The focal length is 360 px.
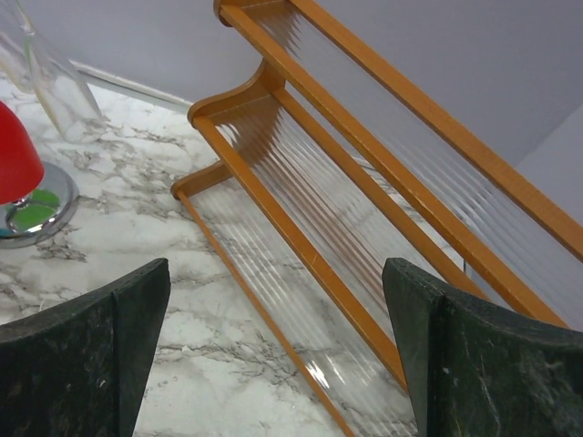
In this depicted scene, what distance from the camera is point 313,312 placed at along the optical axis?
1.690 ft

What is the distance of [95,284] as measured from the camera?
0.48m

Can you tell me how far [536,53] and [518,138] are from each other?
14.7cm

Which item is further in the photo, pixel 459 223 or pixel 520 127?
pixel 520 127

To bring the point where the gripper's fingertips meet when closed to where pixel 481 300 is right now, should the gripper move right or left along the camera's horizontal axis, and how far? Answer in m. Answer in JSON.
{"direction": "right", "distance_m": 0.058}

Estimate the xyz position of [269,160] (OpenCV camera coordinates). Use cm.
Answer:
(-4.3, -10.6, 63.8)

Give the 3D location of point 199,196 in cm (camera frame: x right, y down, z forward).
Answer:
(-15.2, -3.9, 58.7)

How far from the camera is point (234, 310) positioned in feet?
1.64

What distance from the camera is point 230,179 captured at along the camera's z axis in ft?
2.02

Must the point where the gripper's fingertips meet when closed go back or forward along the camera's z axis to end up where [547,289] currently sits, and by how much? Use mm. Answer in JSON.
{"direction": "forward", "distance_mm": 122}

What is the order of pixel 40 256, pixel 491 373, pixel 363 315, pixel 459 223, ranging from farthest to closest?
pixel 40 256 > pixel 363 315 > pixel 459 223 > pixel 491 373

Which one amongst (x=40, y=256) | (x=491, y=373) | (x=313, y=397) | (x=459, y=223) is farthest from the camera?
(x=40, y=256)

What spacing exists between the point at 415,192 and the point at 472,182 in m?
0.08

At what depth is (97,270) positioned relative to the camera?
1.626 feet

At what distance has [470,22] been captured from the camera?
0.47 meters

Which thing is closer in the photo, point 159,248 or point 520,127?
point 159,248

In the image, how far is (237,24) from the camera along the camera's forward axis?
35.8 cm

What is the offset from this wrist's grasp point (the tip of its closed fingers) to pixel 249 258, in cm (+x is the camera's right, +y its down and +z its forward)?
(-6.0, 3.9, 39.5)

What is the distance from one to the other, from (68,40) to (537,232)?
0.81 meters

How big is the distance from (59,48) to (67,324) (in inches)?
32.14

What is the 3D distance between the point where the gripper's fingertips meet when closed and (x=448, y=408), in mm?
81

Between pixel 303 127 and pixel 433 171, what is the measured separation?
23.0 centimetres

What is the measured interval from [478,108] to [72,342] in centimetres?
62.5

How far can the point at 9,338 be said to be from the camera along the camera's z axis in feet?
0.24

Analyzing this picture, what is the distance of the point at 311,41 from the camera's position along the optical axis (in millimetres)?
414

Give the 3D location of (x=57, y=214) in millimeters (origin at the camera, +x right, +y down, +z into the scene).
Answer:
(-343, -8, 518)
